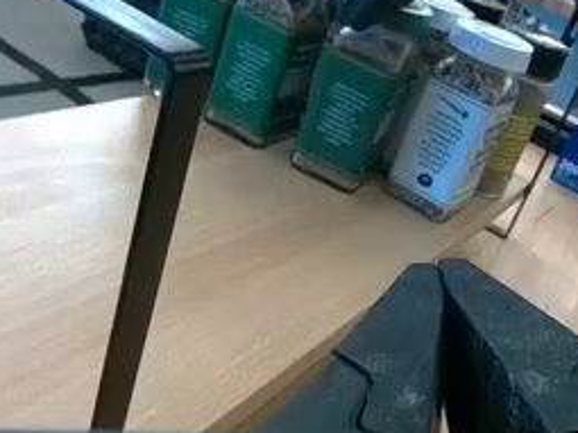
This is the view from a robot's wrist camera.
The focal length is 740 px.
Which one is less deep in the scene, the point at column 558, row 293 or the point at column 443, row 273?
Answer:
the point at column 443, row 273
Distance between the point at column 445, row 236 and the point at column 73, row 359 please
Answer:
22.6 centimeters
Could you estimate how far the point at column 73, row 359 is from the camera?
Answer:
26.3 centimeters
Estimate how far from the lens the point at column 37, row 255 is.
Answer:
30.0 centimeters
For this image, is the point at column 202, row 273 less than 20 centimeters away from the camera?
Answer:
no
